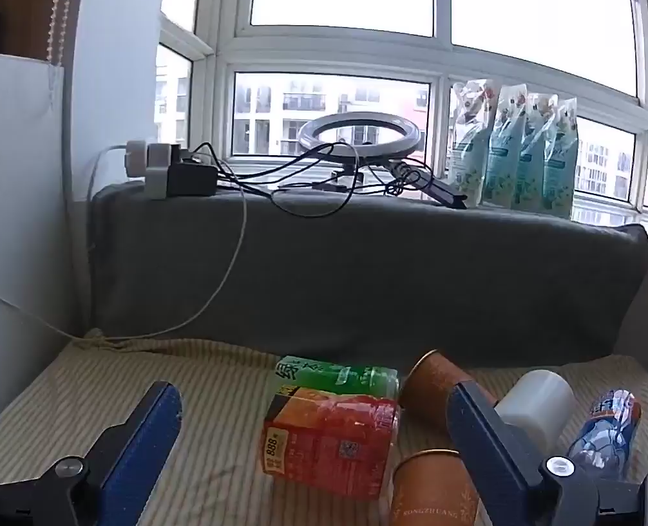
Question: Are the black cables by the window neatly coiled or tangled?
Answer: Loosely tangled

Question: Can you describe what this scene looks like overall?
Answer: Several bottles and cup-like items lie on a beige striped fabric surface, with two dark blue gripper parts reaching in from the bottom. Behind them is a grey padded backrest with tangled cables, a ring-shaped object and a row of pale green and white packets near it. Large windows at the back look out onto pale buildings.

Question: What's the distance from my viewpoint to the green labelled plastic bottle at column 333, row 376?
Answer: Approximately 34.8 cm.

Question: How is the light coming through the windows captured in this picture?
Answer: Very bright, with the sky overexposed

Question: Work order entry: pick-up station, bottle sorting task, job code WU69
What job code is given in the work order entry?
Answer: The job code is WU69.

